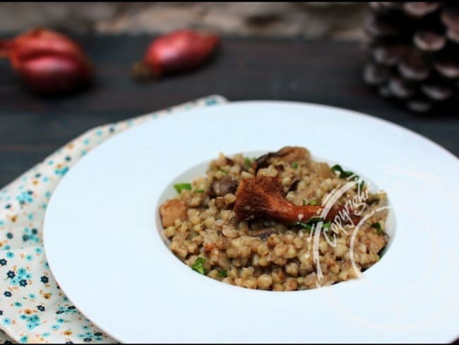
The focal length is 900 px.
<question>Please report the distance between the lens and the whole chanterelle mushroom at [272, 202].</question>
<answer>Approx. 18.3 inches</answer>
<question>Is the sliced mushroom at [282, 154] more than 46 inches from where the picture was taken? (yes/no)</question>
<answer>No</answer>
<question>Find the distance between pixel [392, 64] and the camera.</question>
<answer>Approx. 25.7 inches</answer>
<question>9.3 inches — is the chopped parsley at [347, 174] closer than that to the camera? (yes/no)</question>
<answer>No</answer>
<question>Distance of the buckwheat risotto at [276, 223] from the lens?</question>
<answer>Approx. 18.5 inches</answer>
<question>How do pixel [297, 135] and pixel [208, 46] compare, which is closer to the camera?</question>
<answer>Pixel [297, 135]</answer>
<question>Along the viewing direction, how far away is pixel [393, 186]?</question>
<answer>Approx. 19.6 inches</answer>
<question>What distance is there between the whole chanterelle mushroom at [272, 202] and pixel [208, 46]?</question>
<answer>Approx. 12.0 inches</answer>
